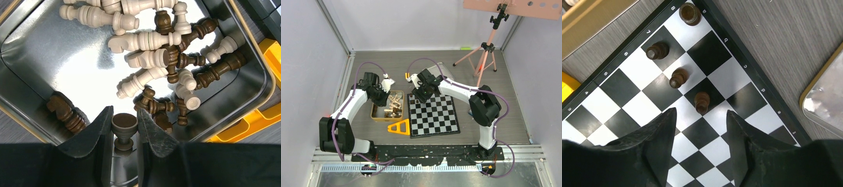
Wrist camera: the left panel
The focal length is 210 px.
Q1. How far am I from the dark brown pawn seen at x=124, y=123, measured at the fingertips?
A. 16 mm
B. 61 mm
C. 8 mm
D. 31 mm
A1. D.

